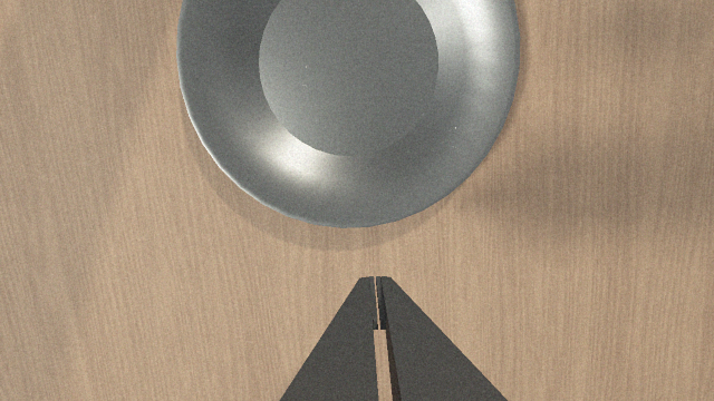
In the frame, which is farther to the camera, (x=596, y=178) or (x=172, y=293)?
(x=172, y=293)

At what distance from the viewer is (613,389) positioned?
274 mm

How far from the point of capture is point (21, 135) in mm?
249

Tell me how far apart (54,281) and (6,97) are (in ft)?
0.365

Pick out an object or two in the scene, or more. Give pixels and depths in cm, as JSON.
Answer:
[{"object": "plate", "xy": [348, 99], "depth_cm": 23.7}]

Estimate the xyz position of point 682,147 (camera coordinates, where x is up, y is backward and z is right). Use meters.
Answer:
(0.030, -0.242, 0.182)

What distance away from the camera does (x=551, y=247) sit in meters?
0.256

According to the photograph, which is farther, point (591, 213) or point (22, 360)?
point (22, 360)

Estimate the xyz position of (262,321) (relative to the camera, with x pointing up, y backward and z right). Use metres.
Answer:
(-0.075, -0.270, -0.059)

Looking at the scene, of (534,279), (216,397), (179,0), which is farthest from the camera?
(216,397)

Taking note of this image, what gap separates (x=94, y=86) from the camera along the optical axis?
243mm

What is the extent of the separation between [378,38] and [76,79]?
0.170 meters

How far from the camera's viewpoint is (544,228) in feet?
0.831

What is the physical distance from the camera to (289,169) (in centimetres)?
23.8

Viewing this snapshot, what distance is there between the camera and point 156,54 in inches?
9.38

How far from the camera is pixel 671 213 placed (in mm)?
250

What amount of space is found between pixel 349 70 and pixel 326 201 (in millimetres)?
72

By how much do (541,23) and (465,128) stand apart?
0.228ft
